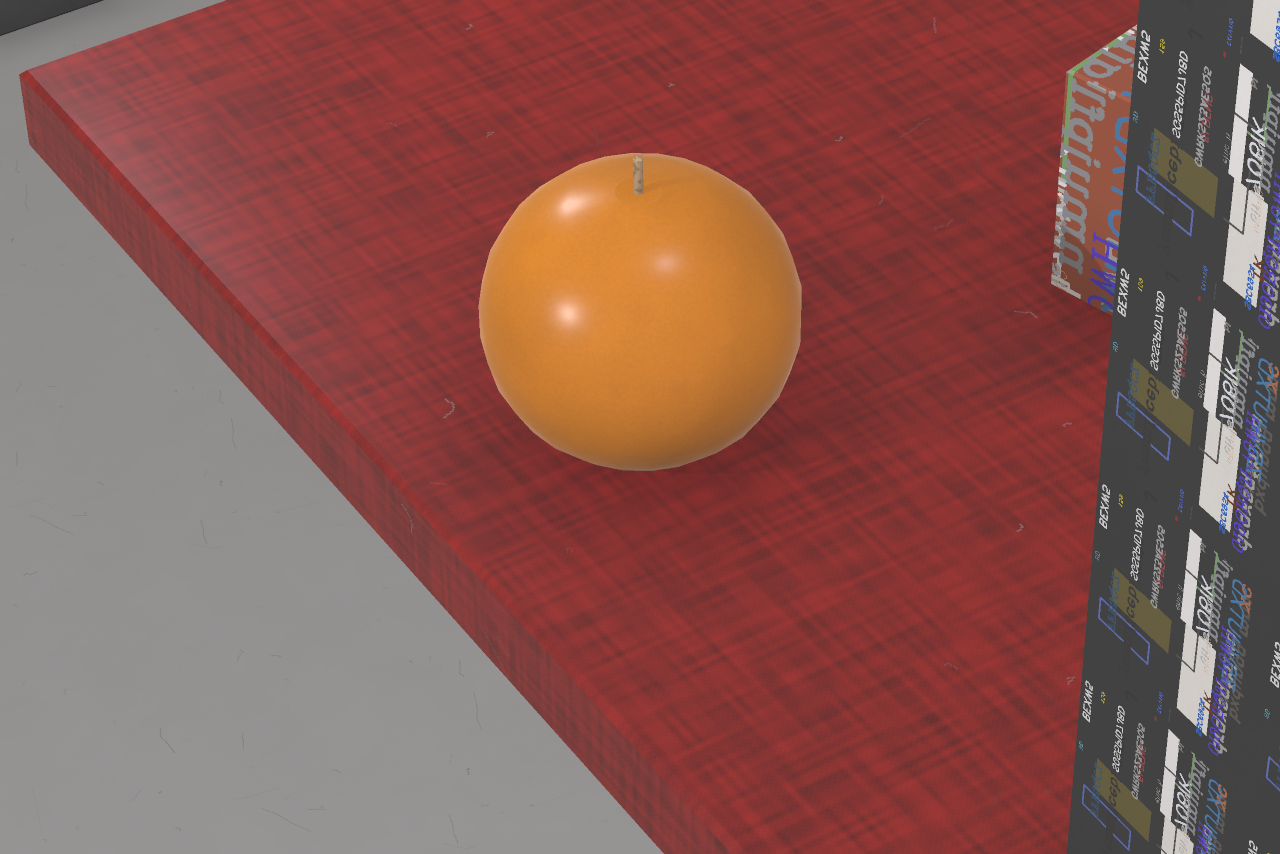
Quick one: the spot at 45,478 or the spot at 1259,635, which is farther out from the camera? spot at 45,478
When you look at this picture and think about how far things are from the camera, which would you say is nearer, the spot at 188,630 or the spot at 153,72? spot at 153,72
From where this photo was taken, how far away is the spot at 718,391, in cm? 93.5
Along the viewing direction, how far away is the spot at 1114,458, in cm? 74.4
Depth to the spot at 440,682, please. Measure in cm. 226.3
